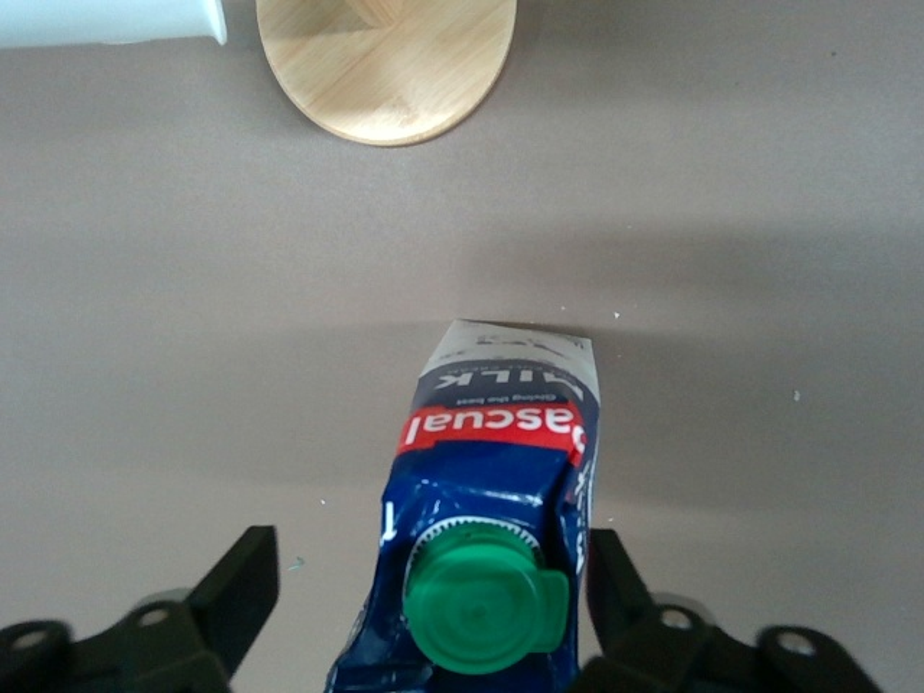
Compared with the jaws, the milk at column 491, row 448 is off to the right.
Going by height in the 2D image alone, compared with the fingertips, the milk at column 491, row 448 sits higher.
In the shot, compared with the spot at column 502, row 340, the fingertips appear lower.
